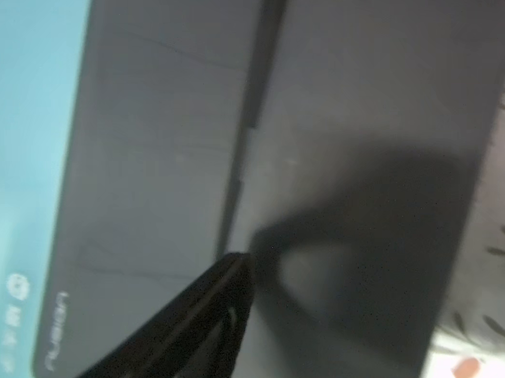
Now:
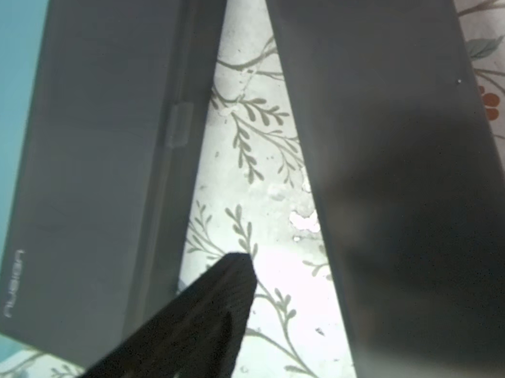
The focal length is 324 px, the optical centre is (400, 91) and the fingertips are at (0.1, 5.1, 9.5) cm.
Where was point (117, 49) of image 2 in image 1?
[178, 53]
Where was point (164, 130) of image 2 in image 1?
[239, 161]
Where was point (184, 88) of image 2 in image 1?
[257, 108]
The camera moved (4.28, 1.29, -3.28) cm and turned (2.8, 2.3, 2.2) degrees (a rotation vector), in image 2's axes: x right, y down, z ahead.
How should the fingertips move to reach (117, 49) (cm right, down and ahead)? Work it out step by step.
In image 1: (178, 53)
Lens distortion: small
Corrected for the turn = (178, 53) rotated by (-2.8, -2.3, -2.2) degrees = (158, 77)
Parallax in x = 158 − 117 = 41 px
Pixels from centre = 158 − 400 = -242 px
Depth = (focal length × move right − pixels from centre × move ahead) / parallax = (324 × 4.28 − (-242) × (-3.28)) / 41 = (1386.72 − 793.76) / 41 = 592.96 / 41 = 14.5 cm
Right of the camera = (x − centre x) × depth / focal length = (117 − 400) × 14.5 / 324 = -12.7 cm
Down from the camera = (y − centre y) × depth / focal length = (49 − 91) × 14.5 / 324 = -1.9 cm
From the fingertips = (right, down, depth) − fingertips = (-12.7, -1.9, 14.5) − (0.1, 5.1, 9.5) = (-12.8, -7.0, 5.0) cm
Would the fingertips close on that exact spot? no
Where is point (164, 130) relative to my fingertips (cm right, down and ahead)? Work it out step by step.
In image 1: (239, 161)
Lens distortion: small
Corrected for the turn = (239, 161) rotated by (-2.8, -2.3, -2.2) degrees = (224, 186)
Parallax in x = 224 − 164 = 60 px
Pixels from centre = 224 − 400 = -176 px
Depth = (focal length × move right − pixels from centre × move ahead) / parallax = (324 × 4.28 − (-176) × (-3.28)) / 60 = (1386.72 − 577.28) / 60 = 809.44 / 60 = 13.5 cm
Right of the camera = (x − centre x) × depth / focal length = (164 − 400) × 13.5 / 324 = -9.8 cm
Down from the camera = (y − centre y) × depth / focal length = (130 − 91) × 13.5 / 324 = 1.6 cm
From the fingertips = (right, down, depth) − fingertips = (-9.8, 1.6, 13.5) − (0.1, 5.1, 9.5) = (-9.9, -3.5, 4.0) cm
Would the fingertips close on that exact spot? no
